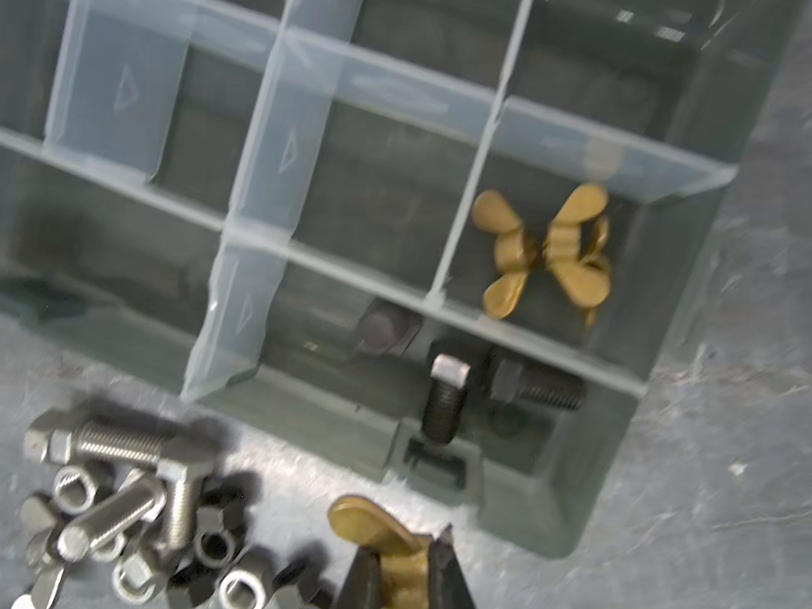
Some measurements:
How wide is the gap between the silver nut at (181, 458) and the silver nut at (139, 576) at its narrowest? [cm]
3.6 cm.
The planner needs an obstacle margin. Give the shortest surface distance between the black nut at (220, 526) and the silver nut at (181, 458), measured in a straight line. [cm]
1.2 cm.
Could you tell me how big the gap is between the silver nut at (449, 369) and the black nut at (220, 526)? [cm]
11.4 cm.
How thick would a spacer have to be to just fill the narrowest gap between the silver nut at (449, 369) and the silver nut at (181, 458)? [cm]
11.5 cm.
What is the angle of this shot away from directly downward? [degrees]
7°.
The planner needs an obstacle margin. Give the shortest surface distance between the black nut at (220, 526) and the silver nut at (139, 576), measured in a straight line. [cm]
1.5 cm.
